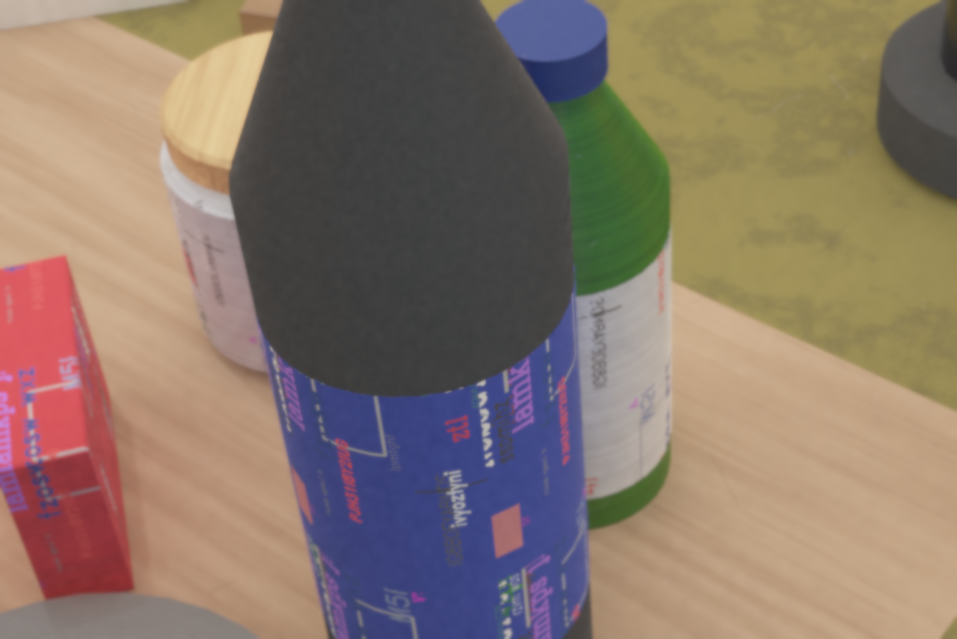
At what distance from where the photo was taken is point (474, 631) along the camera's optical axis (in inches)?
17.72

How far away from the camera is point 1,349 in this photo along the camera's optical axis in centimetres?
53.6

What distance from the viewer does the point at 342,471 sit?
1.360 ft

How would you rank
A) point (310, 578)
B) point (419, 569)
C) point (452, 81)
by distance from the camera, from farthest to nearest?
point (310, 578), point (419, 569), point (452, 81)

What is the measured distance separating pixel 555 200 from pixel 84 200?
355mm

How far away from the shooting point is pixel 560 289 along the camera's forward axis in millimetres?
398

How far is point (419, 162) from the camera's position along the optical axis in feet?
1.173

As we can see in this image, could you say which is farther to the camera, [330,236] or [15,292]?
[15,292]

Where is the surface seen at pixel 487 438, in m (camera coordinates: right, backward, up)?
(0.002, -0.404, -0.027)

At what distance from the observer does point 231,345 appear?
0.605m

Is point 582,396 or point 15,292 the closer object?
point 582,396

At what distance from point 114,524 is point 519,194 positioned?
0.216 m

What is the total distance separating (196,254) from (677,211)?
185 millimetres

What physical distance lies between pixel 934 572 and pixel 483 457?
188mm

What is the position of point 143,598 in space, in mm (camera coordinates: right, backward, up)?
(-100, -526, -83)

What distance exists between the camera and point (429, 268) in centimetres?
36.5

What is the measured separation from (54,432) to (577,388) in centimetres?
16.7

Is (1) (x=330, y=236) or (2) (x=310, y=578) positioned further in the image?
(2) (x=310, y=578)

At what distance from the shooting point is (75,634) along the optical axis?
521 mm

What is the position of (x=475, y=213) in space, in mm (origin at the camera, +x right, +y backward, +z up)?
(-1, -365, 22)

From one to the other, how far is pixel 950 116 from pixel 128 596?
0.332m

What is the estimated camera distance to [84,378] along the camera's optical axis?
1.771 feet

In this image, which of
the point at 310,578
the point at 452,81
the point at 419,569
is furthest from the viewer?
the point at 310,578
